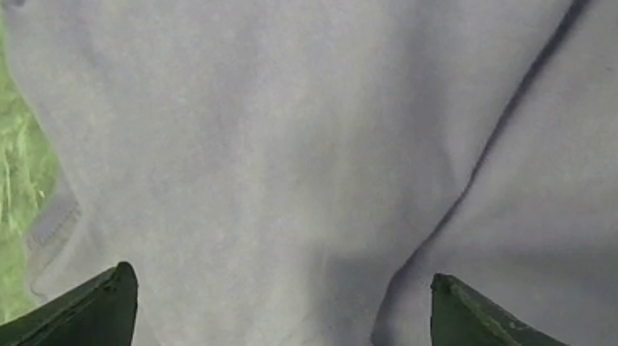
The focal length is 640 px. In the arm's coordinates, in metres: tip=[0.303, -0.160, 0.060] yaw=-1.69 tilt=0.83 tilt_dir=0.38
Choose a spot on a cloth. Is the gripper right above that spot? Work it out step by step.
Cloth: at (332, 62)
Going straight down, the gripper lands at: (353, 250)
Offset right in the picture ~ -0.005 m
Offset up in the picture ~ 0.054 m
Picture right, in the arm's axes = (cos(yaw), sin(yaw)) = (cos(-1.69), sin(-1.69)) = (-0.119, -0.993)
Picture up, in the arm's axes = (-sin(yaw), cos(yaw)) = (0.993, -0.119)
Move = offset right * picture right + offset up * picture up = -0.005 * (-0.119, -0.993) + 0.054 * (0.993, -0.119) = (0.054, -0.001) m
Target = tip + move = (0.303, -0.160) + (0.054, -0.001) = (0.357, -0.161) m
Distance to move = sqrt(0.054**2 + (-0.001)**2) = 0.054 m
Lined up (within 0.02 m)? 0.054 >= 0.02, so no
